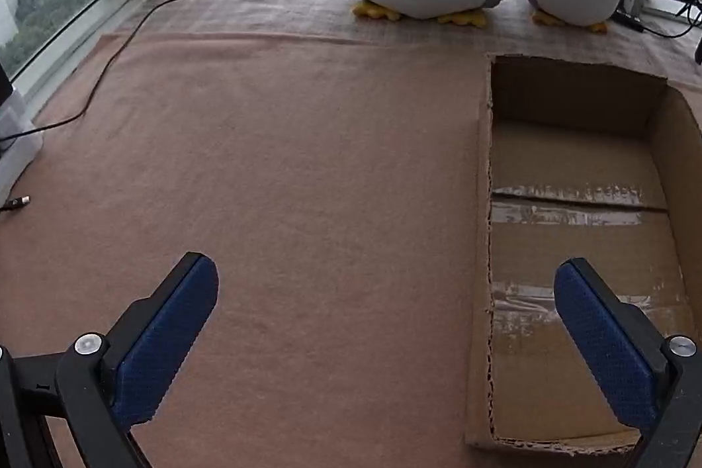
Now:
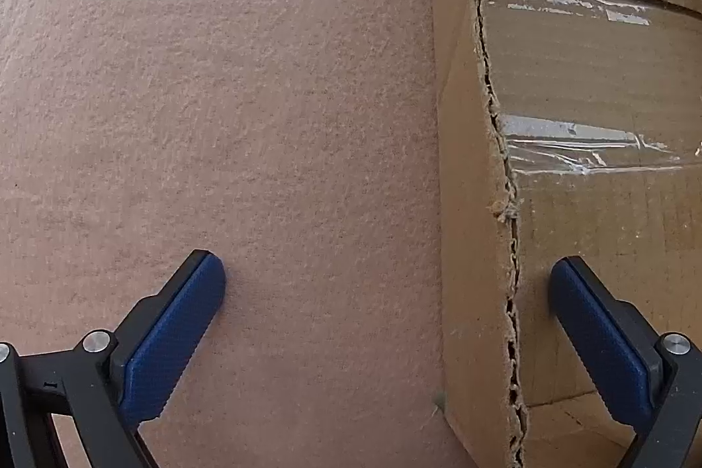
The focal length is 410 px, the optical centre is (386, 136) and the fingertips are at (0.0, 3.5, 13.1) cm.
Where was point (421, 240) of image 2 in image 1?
[459, 348]
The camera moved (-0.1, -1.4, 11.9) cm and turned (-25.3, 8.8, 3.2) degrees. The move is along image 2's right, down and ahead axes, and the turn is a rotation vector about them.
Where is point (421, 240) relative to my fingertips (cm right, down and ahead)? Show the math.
Same point in image 1: (459, 348)
Lens distortion: too large to triangulate
Depth by eye ≈ 12.1 cm
Right of the camera = (x - centre x) · depth / focal length = (421 - 386) · 12.1 / 410 = 1.0 cm
Down from the camera = (y - centre y) · depth / focal length = (240 - 136) · 12.1 / 410 = 3.1 cm
From the fingertips = (right, down, depth) - fingertips = (1.0, 3.1, 12.1) - (0.0, 3.5, 13.1) = (1.0, -0.4, -1.0) cm
Between the fingers? yes
